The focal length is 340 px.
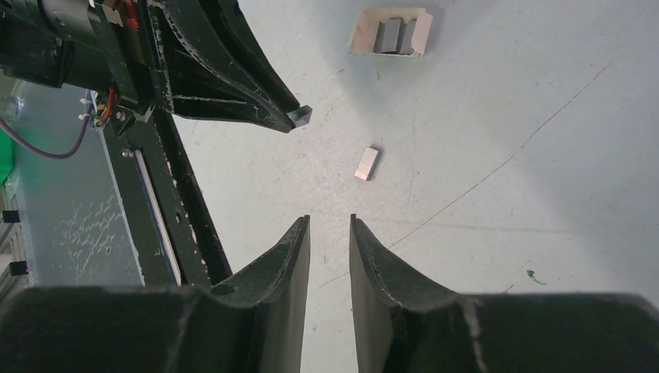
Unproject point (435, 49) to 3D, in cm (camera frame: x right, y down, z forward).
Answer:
(7.9, -10.5, 25.5)

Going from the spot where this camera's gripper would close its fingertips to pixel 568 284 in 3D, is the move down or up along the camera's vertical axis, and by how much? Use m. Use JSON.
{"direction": "down", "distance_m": 0.043}

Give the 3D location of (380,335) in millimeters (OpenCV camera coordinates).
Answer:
(9, 27, 61)

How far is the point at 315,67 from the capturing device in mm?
315

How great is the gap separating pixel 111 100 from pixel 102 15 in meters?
0.419

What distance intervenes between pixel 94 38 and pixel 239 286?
0.170m

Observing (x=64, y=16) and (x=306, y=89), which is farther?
(x=306, y=89)

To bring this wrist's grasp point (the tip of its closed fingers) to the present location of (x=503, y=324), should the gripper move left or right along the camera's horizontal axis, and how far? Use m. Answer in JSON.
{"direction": "right", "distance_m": 0.018}

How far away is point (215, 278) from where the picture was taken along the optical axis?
14.79 inches

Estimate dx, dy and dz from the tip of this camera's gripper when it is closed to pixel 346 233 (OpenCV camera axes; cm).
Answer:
(1.4, 2.3, 13.8)

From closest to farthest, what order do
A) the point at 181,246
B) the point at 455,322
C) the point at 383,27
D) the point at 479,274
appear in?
the point at 455,322 → the point at 479,274 → the point at 383,27 → the point at 181,246

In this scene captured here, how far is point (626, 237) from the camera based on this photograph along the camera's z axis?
0.190m

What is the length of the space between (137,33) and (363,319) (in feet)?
0.520

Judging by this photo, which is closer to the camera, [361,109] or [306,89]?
[361,109]

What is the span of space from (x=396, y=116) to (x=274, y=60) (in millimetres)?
153

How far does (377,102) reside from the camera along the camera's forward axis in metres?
0.279

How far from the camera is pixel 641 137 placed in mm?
189

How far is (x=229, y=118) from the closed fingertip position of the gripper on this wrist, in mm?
127

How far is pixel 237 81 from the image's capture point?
19.4cm

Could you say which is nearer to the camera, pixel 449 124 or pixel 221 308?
pixel 221 308

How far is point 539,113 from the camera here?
21.6cm

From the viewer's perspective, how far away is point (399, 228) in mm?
263

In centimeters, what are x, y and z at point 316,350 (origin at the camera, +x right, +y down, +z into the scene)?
(-1.4, 14.6, 29.8)

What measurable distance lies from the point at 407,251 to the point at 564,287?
4.00 inches

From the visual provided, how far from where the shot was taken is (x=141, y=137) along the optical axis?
471mm

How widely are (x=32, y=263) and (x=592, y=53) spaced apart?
35.97 inches

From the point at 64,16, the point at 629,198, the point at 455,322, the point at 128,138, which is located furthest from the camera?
the point at 128,138
